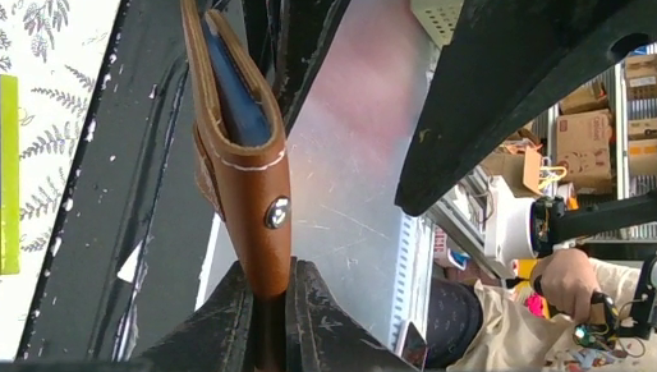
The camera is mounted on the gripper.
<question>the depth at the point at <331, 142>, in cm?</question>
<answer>It's about 58.0 centimetres away.</answer>
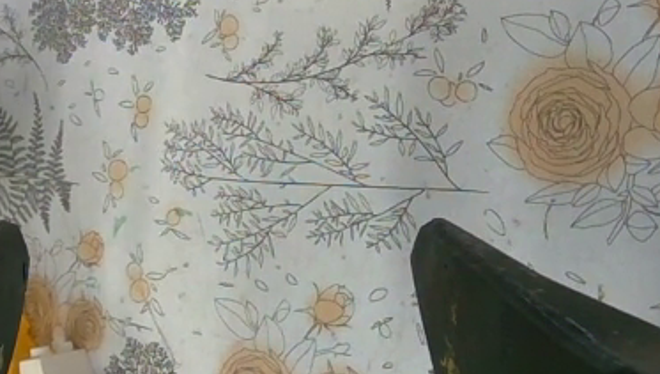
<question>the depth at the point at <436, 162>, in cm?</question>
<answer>It's about 30.2 centimetres away.</answer>
